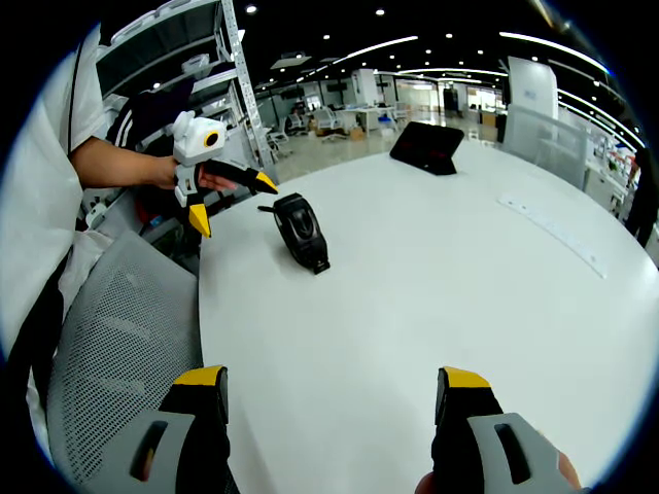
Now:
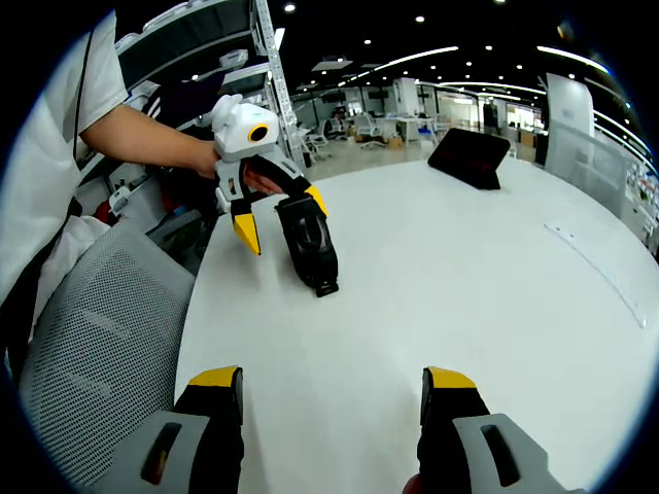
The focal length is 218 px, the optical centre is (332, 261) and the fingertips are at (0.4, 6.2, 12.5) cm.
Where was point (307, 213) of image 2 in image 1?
[301, 209]
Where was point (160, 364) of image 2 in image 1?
[184, 360]
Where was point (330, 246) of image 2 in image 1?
[319, 233]
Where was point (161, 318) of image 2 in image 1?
[176, 317]
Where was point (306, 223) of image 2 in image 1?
[302, 217]
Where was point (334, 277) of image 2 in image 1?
[325, 257]
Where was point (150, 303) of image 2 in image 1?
[164, 303]
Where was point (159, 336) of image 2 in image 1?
[178, 333]
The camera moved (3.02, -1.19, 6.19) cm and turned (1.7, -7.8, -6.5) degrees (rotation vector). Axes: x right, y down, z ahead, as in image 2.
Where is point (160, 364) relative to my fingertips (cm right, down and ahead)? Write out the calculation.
Match in image 1: (184, 360)
Lens distortion: too large to triangulate
Depth by eye ≈ 18.2 cm
Right of the camera ≈ -21.1 cm
Down from the camera ≈ 12.6 cm
Offset = (right, down, depth) - fingertips = (-21.1, 12.6, 18.2) - (0.4, 6.2, 12.5) = (-21.5, 6.4, 5.7) cm
Between the fingers? no
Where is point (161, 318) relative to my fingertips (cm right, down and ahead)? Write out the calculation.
Match in image 1: (176, 317)
Lens distortion: too large to triangulate
Depth by eye ≈ 22.2 cm
Right of the camera ≈ -23.3 cm
Down from the camera ≈ 7.7 cm
Offset = (right, down, depth) - fingertips = (-23.3, 7.7, 22.2) - (0.4, 6.2, 12.5) = (-23.7, 1.5, 9.7) cm
Between the fingers? no
